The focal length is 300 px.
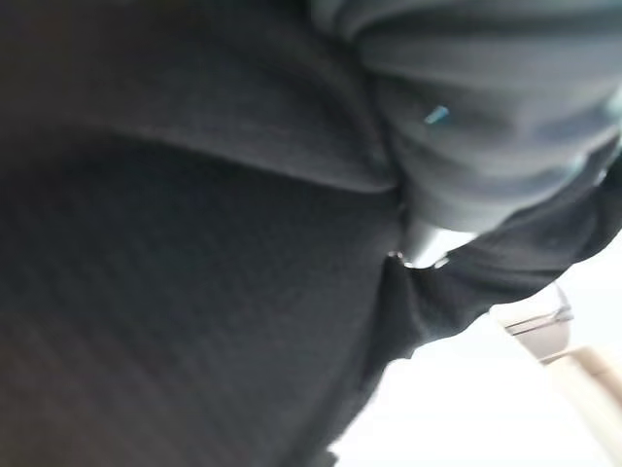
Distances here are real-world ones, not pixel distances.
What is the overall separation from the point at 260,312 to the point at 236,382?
2.3 centimetres

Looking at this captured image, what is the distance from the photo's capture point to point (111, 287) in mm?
78

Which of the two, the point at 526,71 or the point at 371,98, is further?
the point at 371,98

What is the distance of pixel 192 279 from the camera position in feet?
0.29

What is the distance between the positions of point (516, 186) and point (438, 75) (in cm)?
4.2

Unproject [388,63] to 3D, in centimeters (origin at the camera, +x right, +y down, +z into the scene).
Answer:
(1.7, -4.6, 7.5)

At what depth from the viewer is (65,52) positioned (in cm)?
7.3

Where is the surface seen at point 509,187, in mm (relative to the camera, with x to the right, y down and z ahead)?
(57, -19, 91)

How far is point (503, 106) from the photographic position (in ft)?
0.23

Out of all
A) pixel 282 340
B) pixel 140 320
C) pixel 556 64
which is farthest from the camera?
pixel 282 340

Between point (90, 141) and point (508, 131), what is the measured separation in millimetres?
105

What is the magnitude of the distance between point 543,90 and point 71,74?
10.8cm

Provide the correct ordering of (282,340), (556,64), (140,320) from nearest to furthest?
(556,64)
(140,320)
(282,340)

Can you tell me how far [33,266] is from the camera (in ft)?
0.23

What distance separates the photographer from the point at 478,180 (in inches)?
3.55

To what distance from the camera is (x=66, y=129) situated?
75 mm

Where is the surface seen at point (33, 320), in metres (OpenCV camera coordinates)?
(-0.064, 0.016, 0.068)

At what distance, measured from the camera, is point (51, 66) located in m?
0.07

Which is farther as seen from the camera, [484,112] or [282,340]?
[282,340]

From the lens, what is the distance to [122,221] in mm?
81
